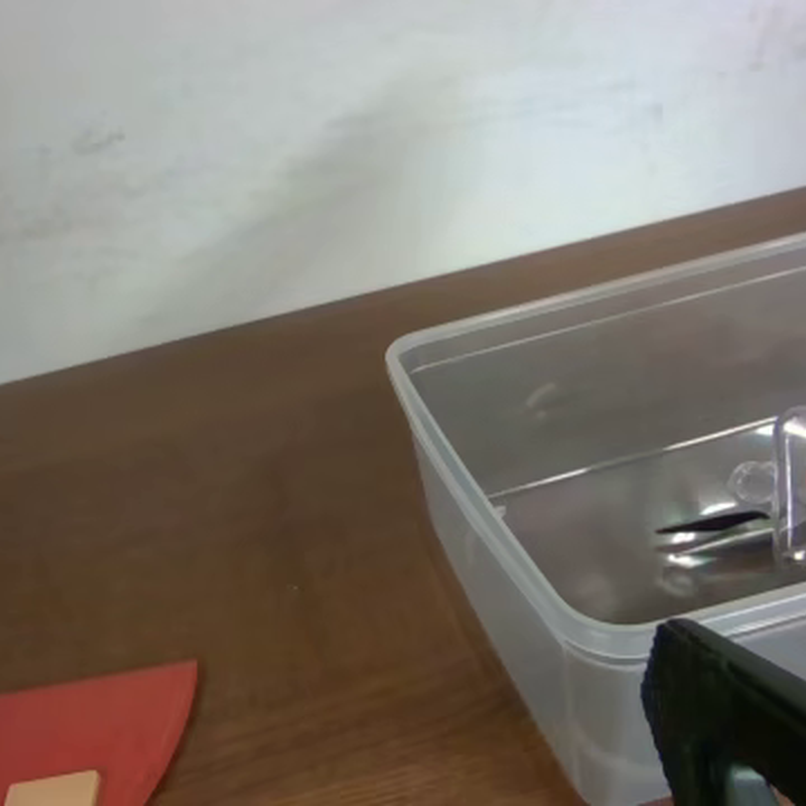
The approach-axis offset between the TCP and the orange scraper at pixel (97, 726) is 13.3 centimeters.
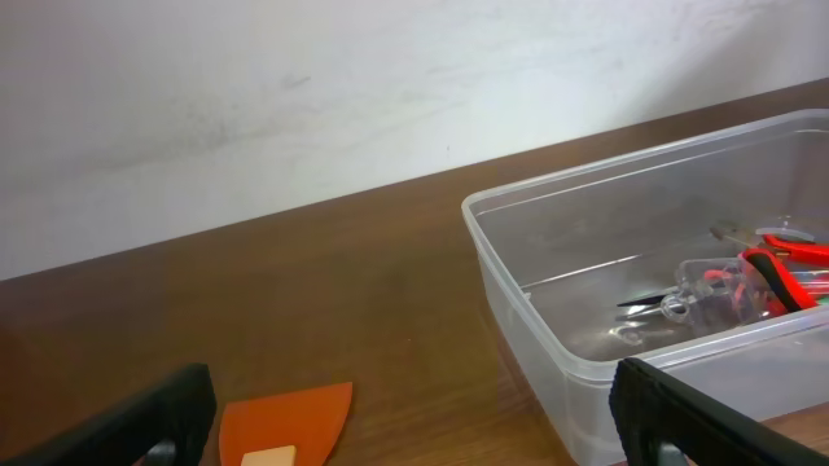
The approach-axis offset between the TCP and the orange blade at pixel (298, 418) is 13.6 centimeters.
